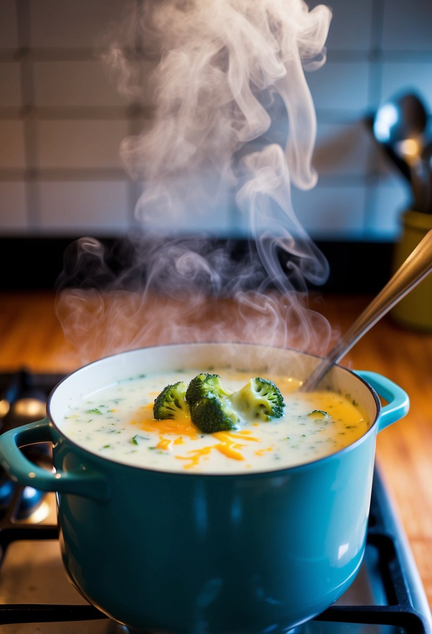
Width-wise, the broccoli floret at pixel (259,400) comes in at 3 cm.
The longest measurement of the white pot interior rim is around 21 cm.
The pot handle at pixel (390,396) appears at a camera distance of 66 cm.
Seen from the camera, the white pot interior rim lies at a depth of 74 cm.
